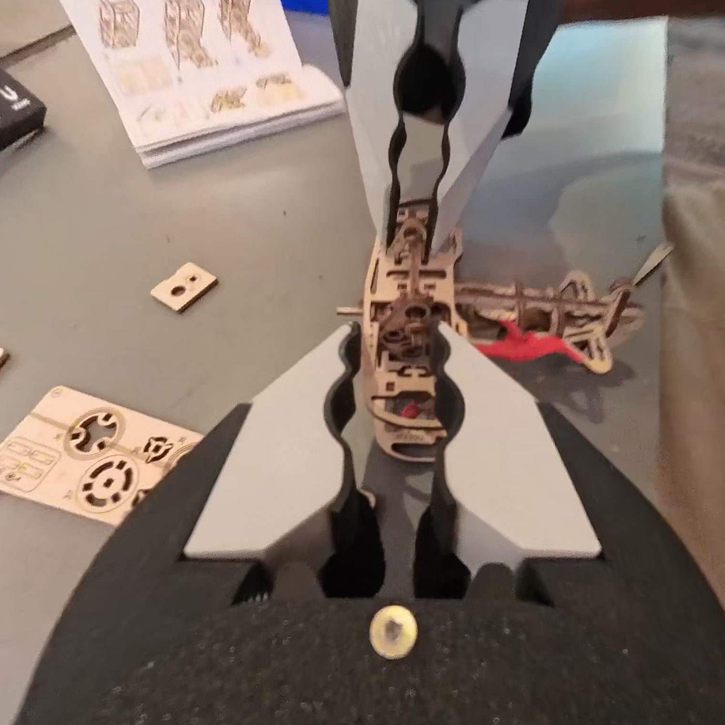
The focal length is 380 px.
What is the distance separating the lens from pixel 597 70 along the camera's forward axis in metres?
0.358

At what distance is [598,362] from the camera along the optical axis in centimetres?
15.9

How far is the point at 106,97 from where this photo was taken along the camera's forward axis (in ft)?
1.176

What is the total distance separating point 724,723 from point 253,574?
64 mm

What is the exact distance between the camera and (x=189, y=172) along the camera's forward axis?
0.297m

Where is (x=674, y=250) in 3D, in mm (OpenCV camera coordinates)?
(218, -77, 244)

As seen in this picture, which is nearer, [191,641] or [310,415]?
[191,641]

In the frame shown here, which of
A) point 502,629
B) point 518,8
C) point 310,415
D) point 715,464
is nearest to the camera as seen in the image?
point 502,629

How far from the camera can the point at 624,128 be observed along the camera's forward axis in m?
0.303

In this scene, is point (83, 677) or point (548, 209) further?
point (548, 209)

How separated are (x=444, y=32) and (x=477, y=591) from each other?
0.215 meters

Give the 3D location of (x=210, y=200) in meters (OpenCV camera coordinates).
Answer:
(-0.102, -0.112, 0.278)

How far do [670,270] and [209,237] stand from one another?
305mm

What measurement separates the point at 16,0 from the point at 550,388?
0.708m

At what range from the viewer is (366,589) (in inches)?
5.78

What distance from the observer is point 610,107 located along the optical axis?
0.323 metres

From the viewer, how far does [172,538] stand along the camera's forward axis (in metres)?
0.068
